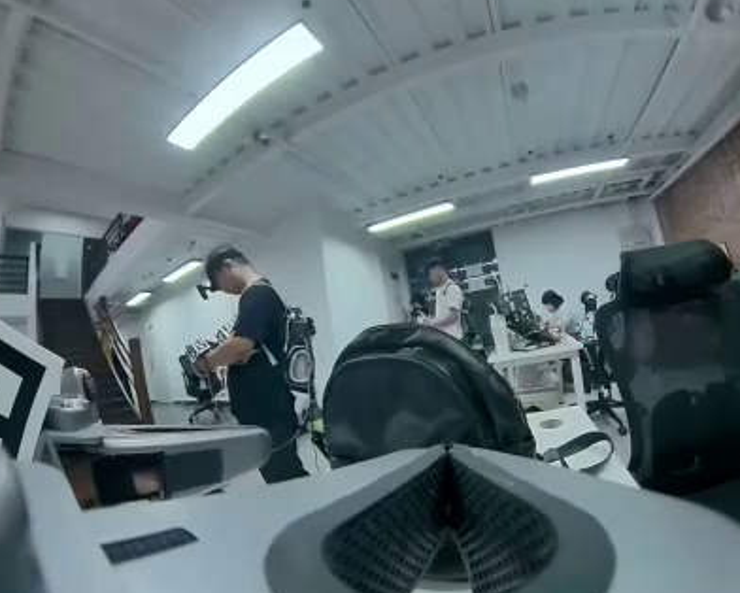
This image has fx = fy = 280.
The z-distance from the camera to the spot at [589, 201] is 3.4m.
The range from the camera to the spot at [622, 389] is 0.5m.
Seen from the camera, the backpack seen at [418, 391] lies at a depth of 0.3m.
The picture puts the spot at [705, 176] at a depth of 1.8m.
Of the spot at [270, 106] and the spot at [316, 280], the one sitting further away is the spot at [316, 280].
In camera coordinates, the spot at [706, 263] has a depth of 0.4m.
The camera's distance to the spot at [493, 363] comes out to 1.6m.
